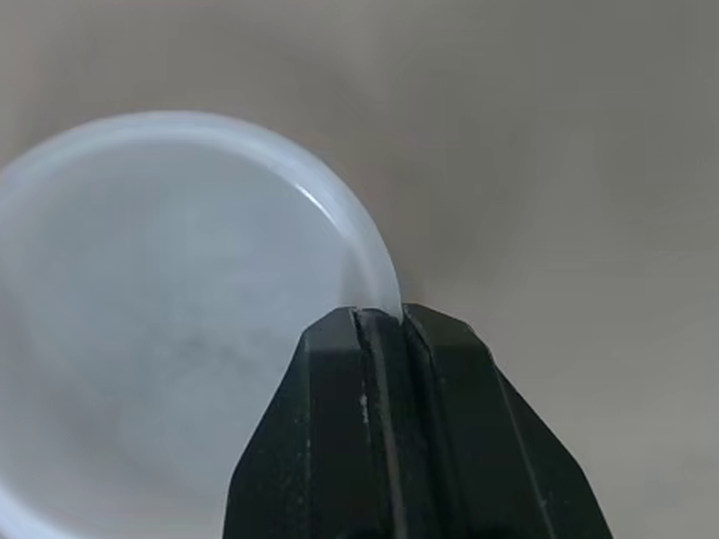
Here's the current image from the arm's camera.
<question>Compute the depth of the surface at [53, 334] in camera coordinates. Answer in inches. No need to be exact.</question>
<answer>Around 4 inches.</answer>
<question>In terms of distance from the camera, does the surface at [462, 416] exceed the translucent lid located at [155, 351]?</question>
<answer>No.</answer>
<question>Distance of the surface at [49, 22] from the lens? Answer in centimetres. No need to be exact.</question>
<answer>Around 9 centimetres.</answer>
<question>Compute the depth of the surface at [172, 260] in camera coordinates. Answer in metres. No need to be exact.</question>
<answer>Around 0.10 metres.</answer>
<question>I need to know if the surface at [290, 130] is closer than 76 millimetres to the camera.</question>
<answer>No.</answer>
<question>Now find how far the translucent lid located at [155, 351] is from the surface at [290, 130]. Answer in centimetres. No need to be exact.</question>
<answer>Around 4 centimetres.</answer>
